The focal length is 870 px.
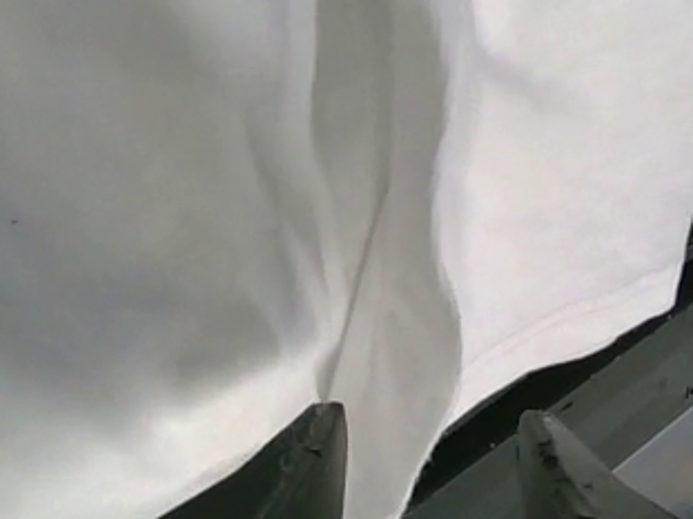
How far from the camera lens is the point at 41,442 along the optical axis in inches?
5.81

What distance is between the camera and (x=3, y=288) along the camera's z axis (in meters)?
0.124

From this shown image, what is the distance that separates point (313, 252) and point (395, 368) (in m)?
0.034

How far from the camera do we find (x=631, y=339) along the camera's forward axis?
30.0cm

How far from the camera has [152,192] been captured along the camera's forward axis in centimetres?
12.5

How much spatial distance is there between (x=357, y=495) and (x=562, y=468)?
0.316ft

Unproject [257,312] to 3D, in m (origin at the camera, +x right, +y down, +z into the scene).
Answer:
(-0.015, 0.010, 0.156)

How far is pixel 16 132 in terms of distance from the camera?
0.110 m

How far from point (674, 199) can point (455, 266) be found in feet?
0.232

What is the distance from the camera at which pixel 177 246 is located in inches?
5.30

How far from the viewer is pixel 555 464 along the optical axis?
106 millimetres

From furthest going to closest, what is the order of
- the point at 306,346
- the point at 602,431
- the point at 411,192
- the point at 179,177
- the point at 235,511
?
the point at 602,431 > the point at 306,346 > the point at 411,192 > the point at 179,177 > the point at 235,511

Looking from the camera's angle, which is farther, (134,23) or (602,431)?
(602,431)

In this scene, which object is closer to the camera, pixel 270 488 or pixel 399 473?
pixel 270 488

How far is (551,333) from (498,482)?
0.343ft

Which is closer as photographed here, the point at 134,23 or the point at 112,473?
the point at 134,23

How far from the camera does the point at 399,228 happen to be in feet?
0.506

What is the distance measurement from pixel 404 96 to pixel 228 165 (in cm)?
2.9

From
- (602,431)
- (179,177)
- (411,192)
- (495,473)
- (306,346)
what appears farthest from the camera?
(602,431)

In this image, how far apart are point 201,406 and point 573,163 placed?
8.8cm

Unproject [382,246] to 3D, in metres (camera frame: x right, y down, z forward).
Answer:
(0.007, -0.002, 0.158)

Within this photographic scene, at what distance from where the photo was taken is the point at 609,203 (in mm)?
195

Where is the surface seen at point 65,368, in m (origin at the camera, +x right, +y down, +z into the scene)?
(-0.043, 0.017, 0.140)
